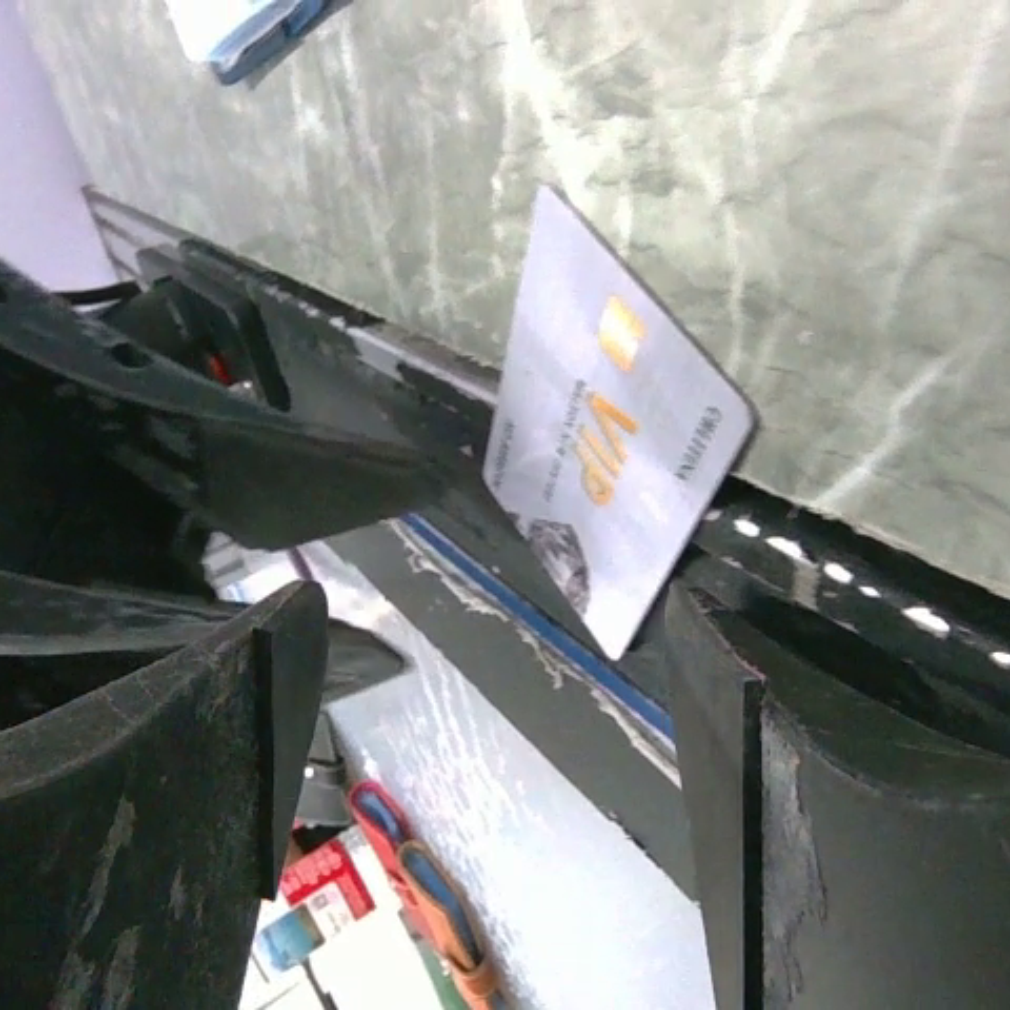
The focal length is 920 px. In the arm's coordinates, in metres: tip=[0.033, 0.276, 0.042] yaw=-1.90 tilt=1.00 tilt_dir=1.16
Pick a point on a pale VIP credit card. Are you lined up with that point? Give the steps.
Pale VIP credit card: pixel (621, 430)
Where the gripper would land if it went straight down: (651, 536)
Offset right in the picture ~ -0.011 m
Offset up in the picture ~ 0.016 m
Picture right, in the arm's axes = (cos(yaw), sin(yaw)) = (cos(-1.90), sin(-1.90)) = (-0.323, -0.946)
Picture up, in the arm's axes = (-sin(yaw), cos(yaw)) = (0.946, -0.323)
Move = offset right * picture right + offset up * picture up = -0.011 * (-0.323, -0.946) + 0.016 * (0.946, -0.323) = (0.019, 0.005) m
Goal = tip + move = (0.033, 0.276) + (0.019, 0.005) = (0.052, 0.281) m
Length of the move = sqrt(0.019**2 + 0.005**2) = 0.01965 m
Lined up (within 0.02 m)? 0.01965 < 0.02, so yes
